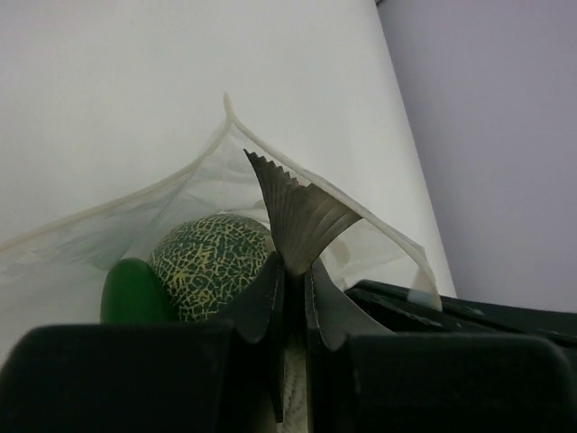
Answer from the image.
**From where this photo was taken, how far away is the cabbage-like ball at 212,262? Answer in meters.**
0.173 m

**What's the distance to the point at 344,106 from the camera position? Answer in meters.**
0.556 m

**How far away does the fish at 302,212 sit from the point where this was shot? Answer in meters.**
0.121 m

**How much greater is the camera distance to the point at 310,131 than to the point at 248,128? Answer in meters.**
0.074 m

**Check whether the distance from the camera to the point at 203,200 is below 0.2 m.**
No

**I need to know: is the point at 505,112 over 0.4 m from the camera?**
Yes

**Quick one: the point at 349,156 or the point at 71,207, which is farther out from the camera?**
The point at 349,156

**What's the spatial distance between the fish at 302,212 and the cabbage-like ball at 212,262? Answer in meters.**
0.071 m

